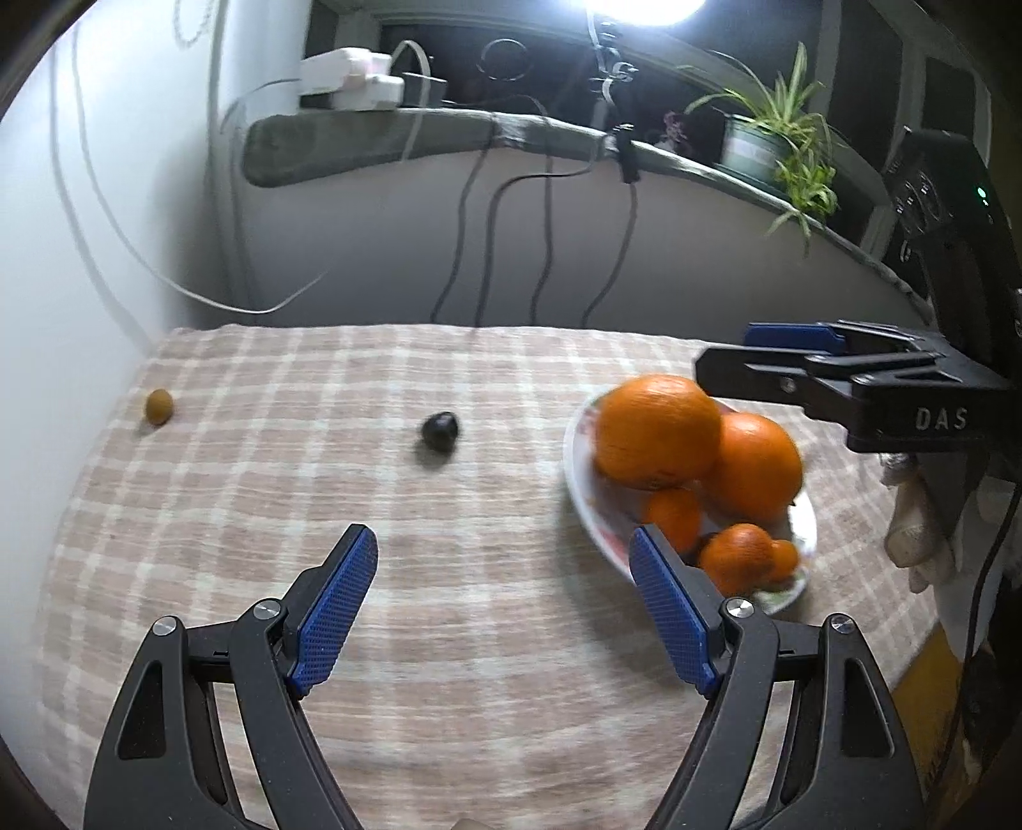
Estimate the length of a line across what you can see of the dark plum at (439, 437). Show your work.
Actual size ≈ 2.4 cm
Edge pixels: (439, 412), (439, 452)
Size in the image = 452 - 412 = 40 px
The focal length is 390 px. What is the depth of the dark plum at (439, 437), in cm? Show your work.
Depth = focal length · actual size / size in the image = 390 · 2.4 / 40 = 23.4 cm
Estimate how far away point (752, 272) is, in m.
0.488
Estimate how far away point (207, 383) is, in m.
0.251
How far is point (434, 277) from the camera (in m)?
0.450
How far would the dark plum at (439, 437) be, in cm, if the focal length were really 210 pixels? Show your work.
Depth = focal length · actual size / size in the image = 210 · 2.4 / 40 = 12.6 cm
